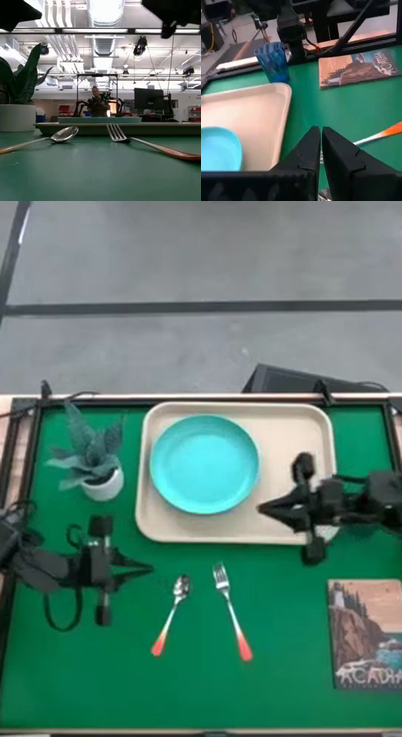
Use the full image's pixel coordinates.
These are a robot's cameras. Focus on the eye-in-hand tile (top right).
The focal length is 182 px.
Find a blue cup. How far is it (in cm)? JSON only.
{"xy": [273, 61], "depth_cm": 52.1}
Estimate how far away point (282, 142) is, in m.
0.382
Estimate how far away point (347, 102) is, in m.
0.431
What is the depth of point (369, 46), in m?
0.607
